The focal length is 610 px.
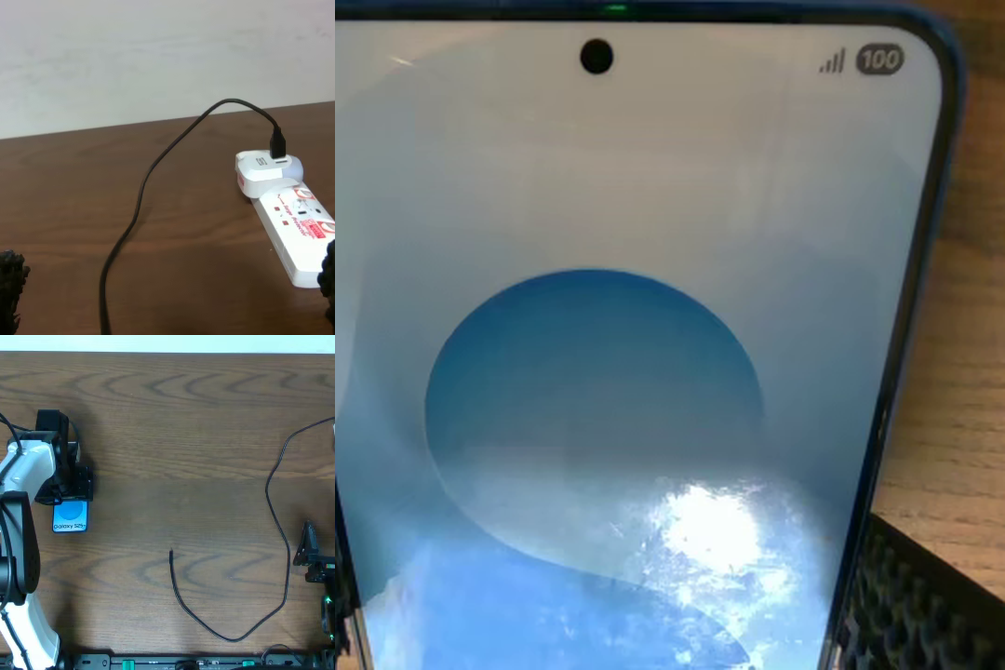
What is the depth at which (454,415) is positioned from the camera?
0.07 meters

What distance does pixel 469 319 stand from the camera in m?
0.07

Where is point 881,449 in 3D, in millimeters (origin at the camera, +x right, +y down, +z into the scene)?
(27, 15, 83)

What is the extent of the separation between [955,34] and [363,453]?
88 mm

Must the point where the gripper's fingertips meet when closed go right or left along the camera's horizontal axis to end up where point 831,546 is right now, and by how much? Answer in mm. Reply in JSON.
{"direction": "right", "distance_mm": 35}

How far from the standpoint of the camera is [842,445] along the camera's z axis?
0.266ft

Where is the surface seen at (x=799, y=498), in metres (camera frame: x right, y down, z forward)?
(0.017, 0.022, 0.084)

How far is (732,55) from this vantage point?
0.200 ft

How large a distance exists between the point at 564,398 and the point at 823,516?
0.129 feet

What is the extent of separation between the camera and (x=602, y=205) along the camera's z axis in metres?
0.07

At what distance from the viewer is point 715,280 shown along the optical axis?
71mm

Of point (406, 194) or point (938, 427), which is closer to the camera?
point (406, 194)

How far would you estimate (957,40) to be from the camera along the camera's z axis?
72 mm

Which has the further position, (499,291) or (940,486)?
(940,486)

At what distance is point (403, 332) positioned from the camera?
7.0cm

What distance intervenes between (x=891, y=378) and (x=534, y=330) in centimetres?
4.4

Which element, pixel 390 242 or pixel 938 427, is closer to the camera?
pixel 390 242

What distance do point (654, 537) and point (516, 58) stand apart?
6.3 cm

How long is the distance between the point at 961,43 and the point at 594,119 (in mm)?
43

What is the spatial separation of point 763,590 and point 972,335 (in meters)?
0.05

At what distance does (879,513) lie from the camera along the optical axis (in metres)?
0.10

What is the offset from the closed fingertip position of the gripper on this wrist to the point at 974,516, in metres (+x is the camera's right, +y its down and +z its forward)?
(0.059, -0.006, 0.005)

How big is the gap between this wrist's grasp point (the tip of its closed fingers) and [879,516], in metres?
0.04

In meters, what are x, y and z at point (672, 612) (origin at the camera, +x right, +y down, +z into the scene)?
(0.000, 0.042, 0.091)
